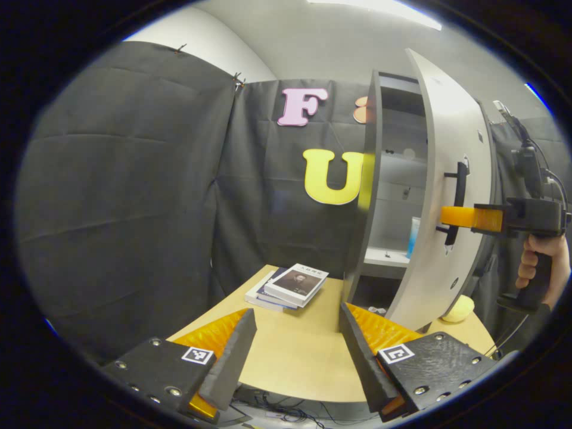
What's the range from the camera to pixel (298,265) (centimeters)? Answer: 89.8cm
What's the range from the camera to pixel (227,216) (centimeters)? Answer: 111.1cm
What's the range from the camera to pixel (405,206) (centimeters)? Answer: 69.1cm
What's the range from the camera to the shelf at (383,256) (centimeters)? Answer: 50.0cm
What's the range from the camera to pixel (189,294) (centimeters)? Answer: 93.8cm
